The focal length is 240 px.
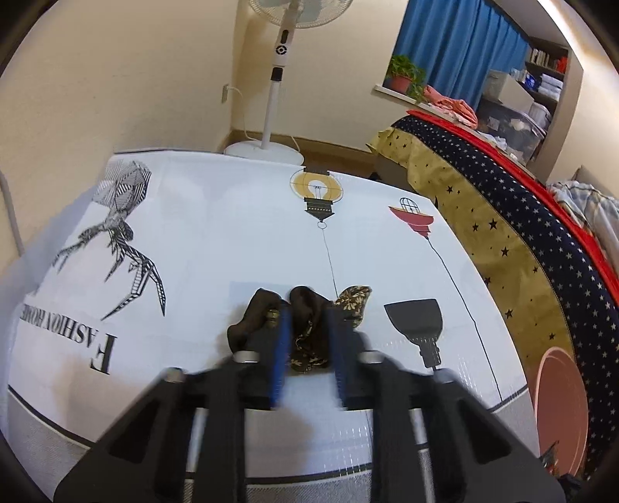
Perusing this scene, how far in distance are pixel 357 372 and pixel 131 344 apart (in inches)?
5.57

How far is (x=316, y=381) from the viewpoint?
0.134m

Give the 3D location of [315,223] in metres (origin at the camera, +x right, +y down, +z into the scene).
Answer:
(0.007, -0.030, 0.245)

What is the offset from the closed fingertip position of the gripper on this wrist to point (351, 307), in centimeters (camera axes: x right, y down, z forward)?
(2.6, -0.1, 1.0)

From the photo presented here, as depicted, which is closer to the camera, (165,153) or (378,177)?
(165,153)

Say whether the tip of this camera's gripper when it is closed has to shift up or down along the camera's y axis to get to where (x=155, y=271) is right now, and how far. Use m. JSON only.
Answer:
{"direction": "up", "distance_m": 0.019}

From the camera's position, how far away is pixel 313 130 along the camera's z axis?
1.245 m

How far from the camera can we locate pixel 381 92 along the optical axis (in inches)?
43.62

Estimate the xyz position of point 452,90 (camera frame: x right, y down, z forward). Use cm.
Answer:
(132.1, -150.1, 152.6)

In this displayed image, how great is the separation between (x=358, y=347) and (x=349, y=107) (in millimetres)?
1400

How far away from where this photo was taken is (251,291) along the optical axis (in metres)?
0.172

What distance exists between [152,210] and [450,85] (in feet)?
7.974

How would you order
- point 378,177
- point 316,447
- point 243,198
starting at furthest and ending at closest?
1. point 378,177
2. point 243,198
3. point 316,447

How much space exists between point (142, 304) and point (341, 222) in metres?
0.205

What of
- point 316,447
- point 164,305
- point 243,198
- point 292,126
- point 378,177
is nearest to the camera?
point 316,447

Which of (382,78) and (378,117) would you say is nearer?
(382,78)

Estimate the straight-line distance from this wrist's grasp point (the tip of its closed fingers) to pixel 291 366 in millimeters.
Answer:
33

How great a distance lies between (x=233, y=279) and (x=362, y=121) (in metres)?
1.378

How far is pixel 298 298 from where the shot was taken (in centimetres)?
12.2

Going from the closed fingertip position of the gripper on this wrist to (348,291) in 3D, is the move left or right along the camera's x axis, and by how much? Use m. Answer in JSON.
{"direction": "right", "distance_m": 0.026}

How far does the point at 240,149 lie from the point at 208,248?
1.007 m

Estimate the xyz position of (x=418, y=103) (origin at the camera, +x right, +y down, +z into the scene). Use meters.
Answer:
(0.667, -0.914, 1.138)

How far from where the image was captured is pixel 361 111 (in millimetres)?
1187

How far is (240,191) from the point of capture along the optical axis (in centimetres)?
24.7

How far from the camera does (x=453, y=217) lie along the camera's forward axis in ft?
1.778

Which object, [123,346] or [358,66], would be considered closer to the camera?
[123,346]

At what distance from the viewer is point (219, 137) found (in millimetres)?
940
